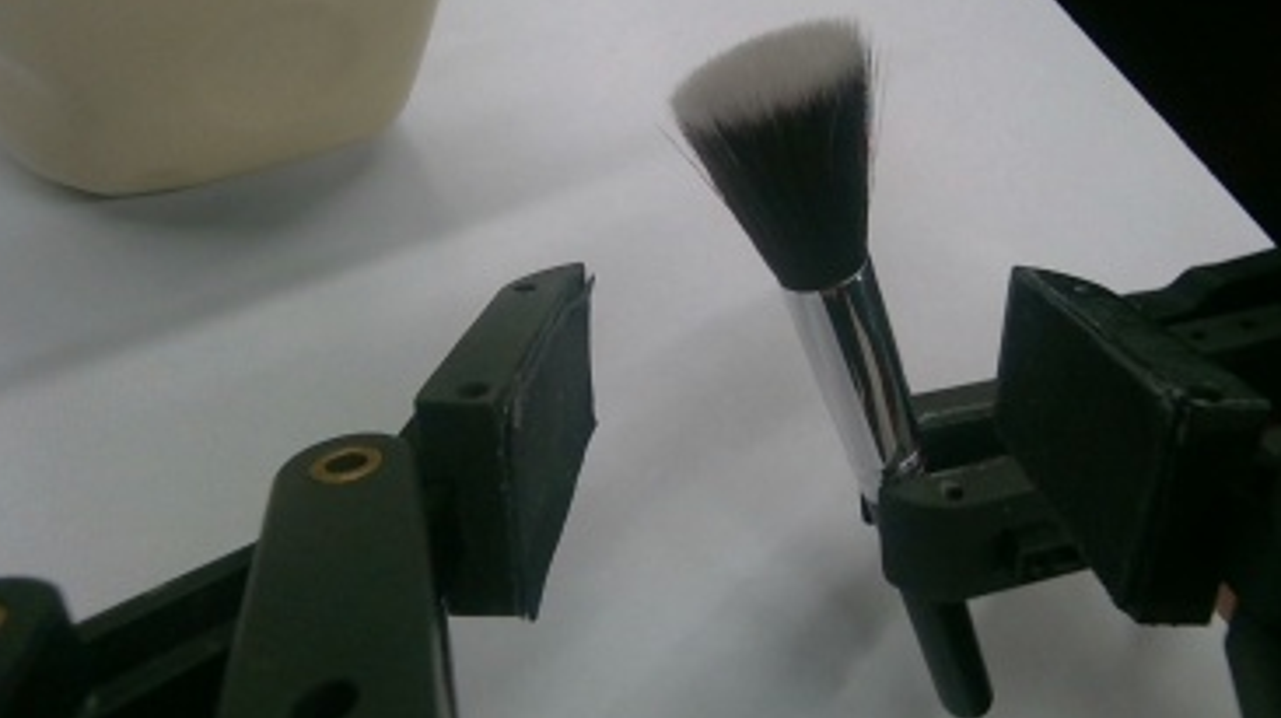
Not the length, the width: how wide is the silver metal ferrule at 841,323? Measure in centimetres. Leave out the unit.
1.2
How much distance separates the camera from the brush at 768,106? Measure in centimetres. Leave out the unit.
9.4
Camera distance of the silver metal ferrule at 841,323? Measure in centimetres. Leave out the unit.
11.0
